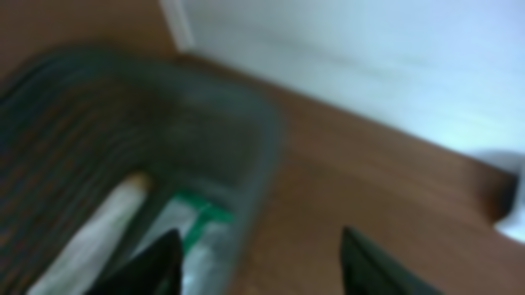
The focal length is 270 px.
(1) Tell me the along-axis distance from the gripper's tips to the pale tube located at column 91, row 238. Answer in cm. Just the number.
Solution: 23.0
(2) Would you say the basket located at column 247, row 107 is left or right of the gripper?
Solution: left
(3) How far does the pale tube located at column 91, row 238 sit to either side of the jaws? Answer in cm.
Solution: 26.3 to the left
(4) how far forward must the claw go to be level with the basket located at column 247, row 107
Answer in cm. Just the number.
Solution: 18.9
